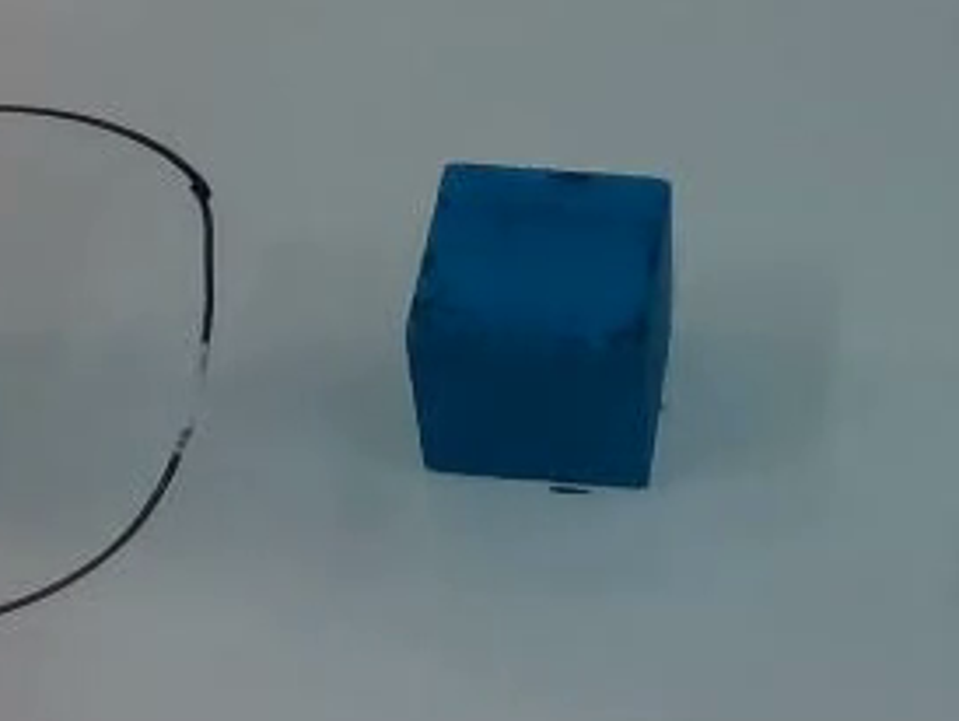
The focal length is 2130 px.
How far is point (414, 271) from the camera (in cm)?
50.7
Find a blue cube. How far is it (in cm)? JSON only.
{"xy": [544, 292], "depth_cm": 43.2}
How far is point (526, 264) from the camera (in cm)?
43.7
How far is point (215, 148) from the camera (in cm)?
53.4
